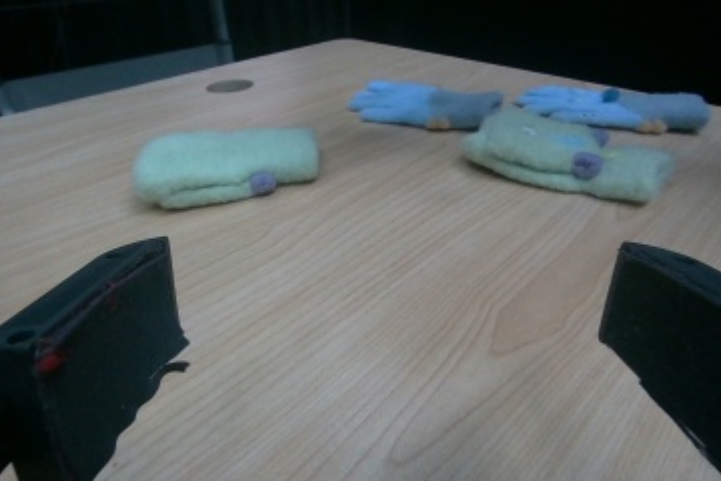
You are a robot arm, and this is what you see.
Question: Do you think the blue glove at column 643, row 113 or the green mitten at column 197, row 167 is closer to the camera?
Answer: green mitten

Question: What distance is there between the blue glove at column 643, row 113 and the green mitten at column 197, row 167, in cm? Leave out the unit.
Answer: 33.0

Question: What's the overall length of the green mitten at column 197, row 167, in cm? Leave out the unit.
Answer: 10.7

